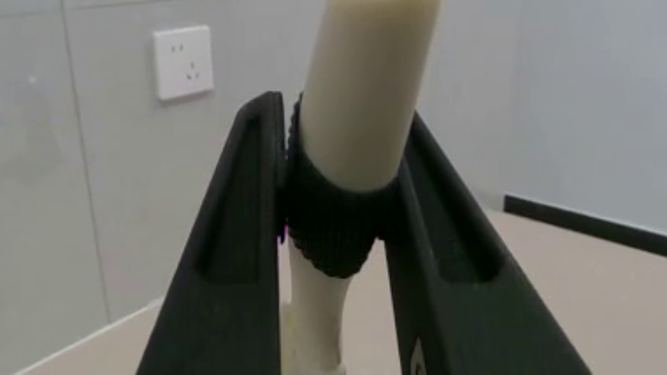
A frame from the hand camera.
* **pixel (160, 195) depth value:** 69 cm
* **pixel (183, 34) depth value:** 64 cm
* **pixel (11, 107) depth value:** 52 cm
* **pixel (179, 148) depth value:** 69 cm
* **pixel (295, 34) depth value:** 77 cm
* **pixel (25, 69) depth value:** 52 cm
